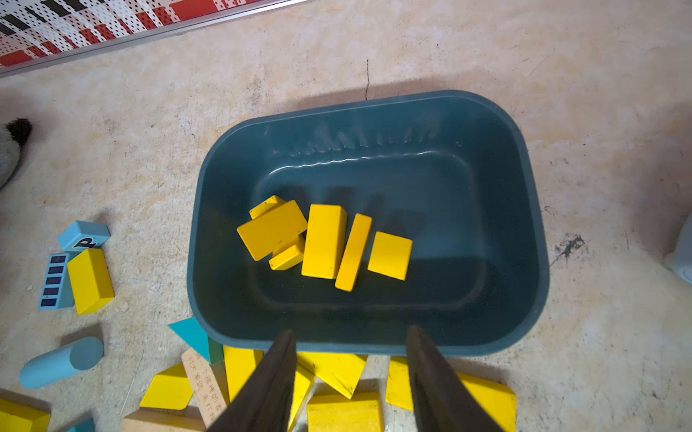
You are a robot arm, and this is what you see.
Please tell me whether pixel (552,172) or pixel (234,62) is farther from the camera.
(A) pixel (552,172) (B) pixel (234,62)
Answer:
B
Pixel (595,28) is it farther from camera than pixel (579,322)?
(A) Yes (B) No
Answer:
A
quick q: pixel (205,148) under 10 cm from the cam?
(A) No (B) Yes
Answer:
A
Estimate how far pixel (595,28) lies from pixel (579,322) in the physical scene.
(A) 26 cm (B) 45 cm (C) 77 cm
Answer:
A
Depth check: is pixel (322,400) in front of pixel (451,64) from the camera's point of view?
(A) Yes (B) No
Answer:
A
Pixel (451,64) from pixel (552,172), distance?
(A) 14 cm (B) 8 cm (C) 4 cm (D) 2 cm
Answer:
A
